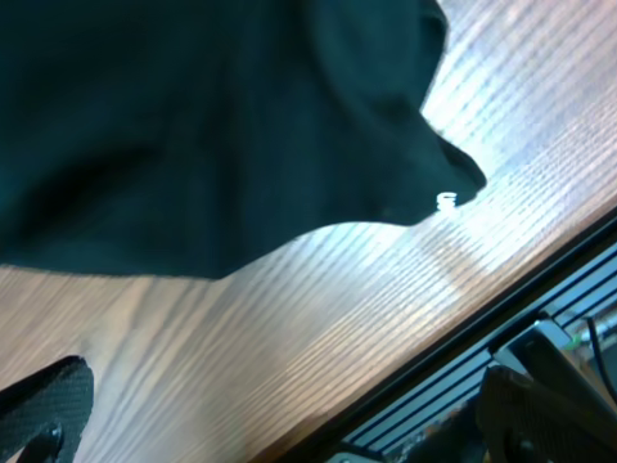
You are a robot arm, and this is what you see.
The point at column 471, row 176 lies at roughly 21 cm from the camera.
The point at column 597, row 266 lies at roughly 27 cm from the camera.
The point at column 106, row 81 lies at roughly 15 cm from the camera.
